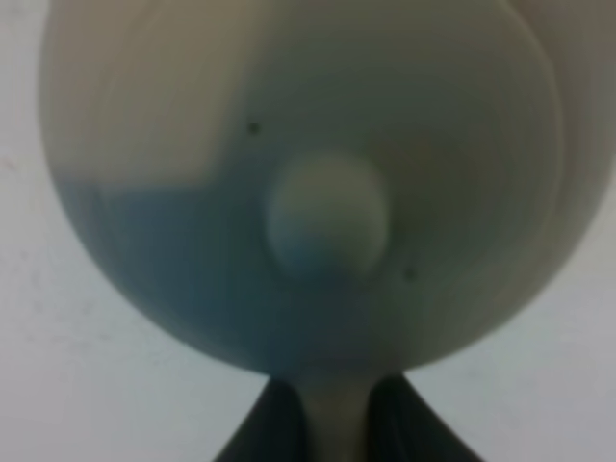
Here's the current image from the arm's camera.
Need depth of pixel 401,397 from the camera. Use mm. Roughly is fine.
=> Roughly 95 millimeters from the viewpoint.
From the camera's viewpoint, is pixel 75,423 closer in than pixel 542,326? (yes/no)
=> No
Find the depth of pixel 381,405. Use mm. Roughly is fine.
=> Its depth is about 94 millimeters.
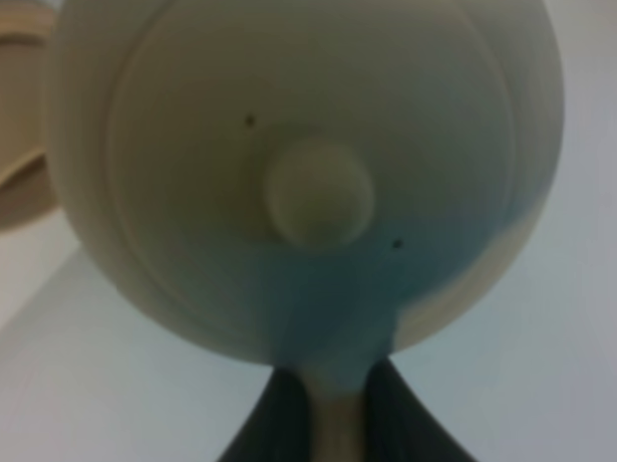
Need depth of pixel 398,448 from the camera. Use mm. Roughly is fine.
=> Roughly 85 millimeters from the viewpoint.
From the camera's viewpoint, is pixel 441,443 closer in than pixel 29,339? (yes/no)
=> Yes
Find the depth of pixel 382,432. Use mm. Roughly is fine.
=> Its depth is about 91 millimeters.
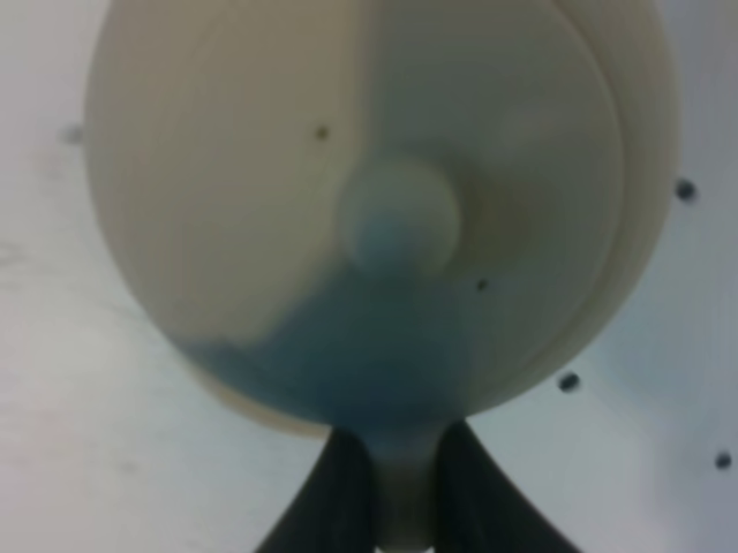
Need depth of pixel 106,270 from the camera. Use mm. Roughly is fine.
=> Roughly 218 millimeters from the viewpoint.
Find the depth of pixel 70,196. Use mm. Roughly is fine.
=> Its depth is about 210 millimeters.
